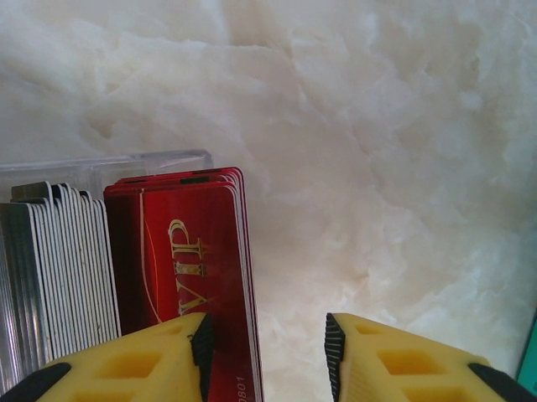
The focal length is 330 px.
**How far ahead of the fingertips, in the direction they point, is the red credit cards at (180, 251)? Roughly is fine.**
The red credit cards at (180, 251): 0.01 metres.

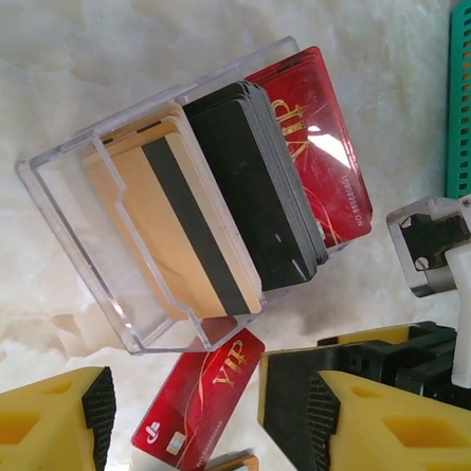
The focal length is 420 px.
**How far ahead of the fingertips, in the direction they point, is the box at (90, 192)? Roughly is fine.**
The box at (90, 192): 0.11 metres.

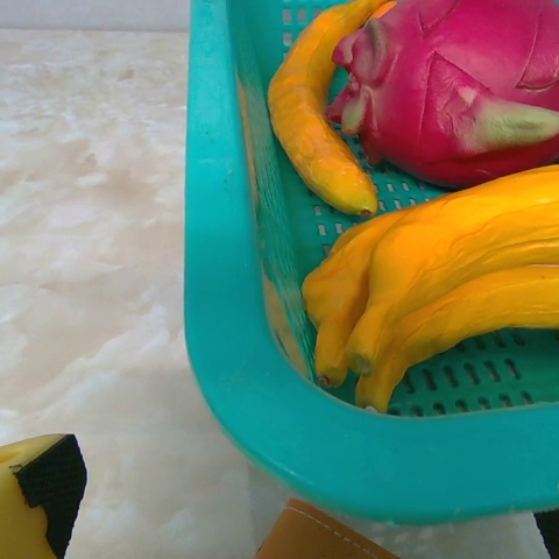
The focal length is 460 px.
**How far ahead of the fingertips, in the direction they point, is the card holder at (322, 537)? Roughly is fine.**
The card holder at (322, 537): 0.02 metres.

